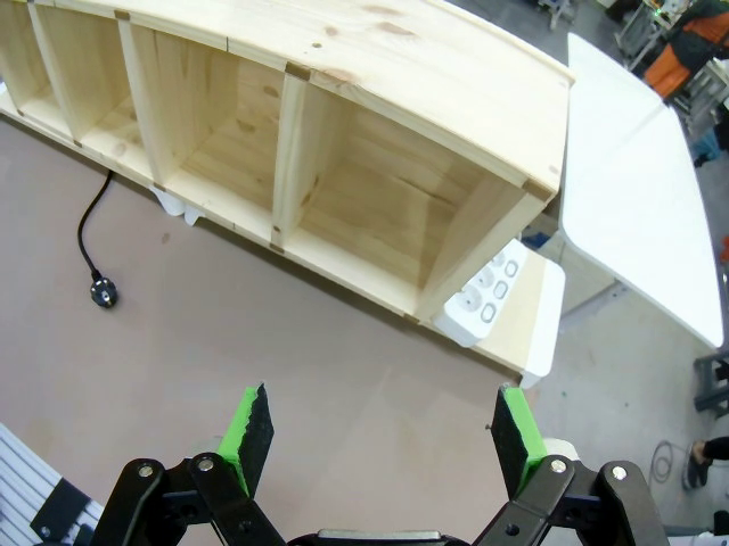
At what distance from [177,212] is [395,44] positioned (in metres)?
0.406

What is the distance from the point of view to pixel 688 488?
5.232 ft

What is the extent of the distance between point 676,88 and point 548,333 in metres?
3.337

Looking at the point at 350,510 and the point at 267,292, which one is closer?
the point at 350,510

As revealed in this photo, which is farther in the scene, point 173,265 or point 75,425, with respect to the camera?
point 173,265

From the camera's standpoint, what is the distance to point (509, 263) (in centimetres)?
55.4

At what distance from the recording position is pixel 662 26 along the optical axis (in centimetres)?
316.0

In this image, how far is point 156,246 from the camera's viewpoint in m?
0.532

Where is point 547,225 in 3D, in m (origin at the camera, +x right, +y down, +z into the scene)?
(0.700, -0.219, 1.479)

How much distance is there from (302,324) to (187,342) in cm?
15.3

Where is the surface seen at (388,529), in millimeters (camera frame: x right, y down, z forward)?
(29, 306, 448)

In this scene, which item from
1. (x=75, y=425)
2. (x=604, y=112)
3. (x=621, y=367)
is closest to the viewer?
(x=75, y=425)

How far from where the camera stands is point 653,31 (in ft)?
10.695

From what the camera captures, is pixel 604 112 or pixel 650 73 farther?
pixel 650 73

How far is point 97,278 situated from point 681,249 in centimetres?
128.5

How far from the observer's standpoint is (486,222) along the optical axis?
362mm

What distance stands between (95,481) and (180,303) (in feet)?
0.860

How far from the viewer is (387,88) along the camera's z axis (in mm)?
269

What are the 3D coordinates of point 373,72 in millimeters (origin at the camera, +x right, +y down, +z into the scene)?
(6, -153, 274)

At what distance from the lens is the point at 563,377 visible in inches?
66.01

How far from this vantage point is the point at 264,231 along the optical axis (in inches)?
19.83

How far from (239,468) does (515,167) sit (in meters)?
0.253

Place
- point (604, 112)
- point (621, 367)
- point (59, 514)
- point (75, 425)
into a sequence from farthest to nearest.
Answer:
point (621, 367)
point (604, 112)
point (59, 514)
point (75, 425)
